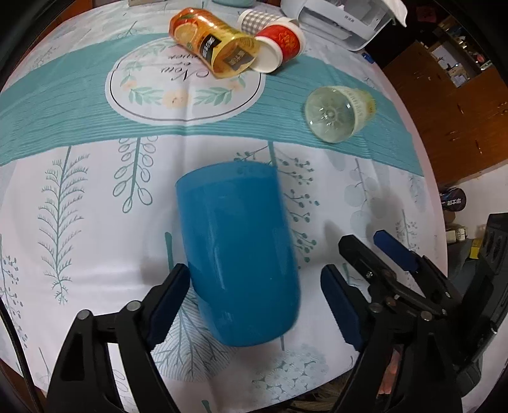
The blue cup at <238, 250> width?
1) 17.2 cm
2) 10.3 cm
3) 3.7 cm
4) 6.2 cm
4)

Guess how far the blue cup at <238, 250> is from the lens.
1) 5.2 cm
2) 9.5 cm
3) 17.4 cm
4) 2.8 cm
2)

